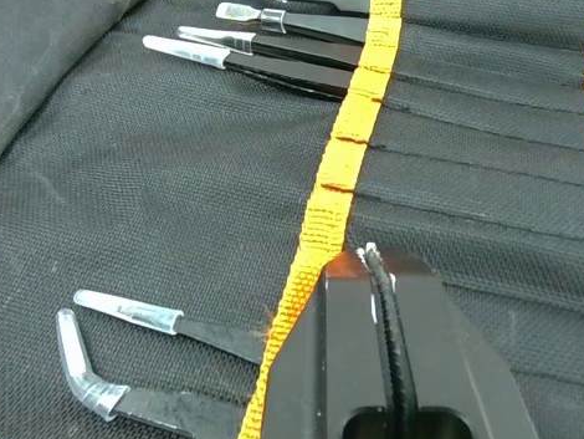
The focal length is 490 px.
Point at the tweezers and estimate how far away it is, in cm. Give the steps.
Location: (311, 51)
Edge pixels: (177, 29), (358, 59)
Span in the image = √((358 − 177)² + (59 − 29)²) = 183 px
True span ≈ 5.7 cm
Depth = focal length × true span ÷ span in the image = 490 × 5.7 ÷ 183 = 15.3 cm
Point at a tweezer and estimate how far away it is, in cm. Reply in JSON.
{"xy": [313, 80], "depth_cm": 13.3}
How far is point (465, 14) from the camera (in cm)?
14.1
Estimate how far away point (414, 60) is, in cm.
13.9
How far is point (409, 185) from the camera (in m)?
0.118
